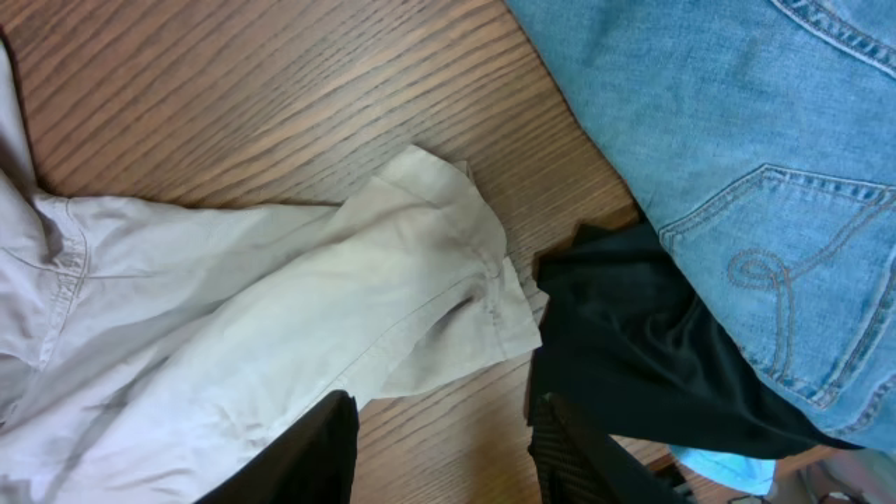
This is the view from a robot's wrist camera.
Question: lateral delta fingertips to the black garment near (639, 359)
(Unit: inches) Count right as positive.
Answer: +5.3

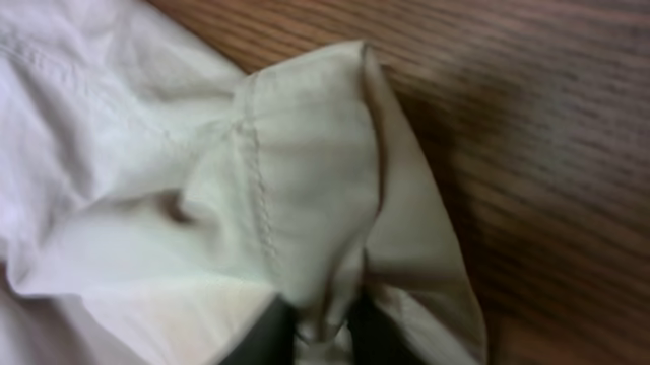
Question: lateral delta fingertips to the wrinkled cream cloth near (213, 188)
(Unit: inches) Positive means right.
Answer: -1.6

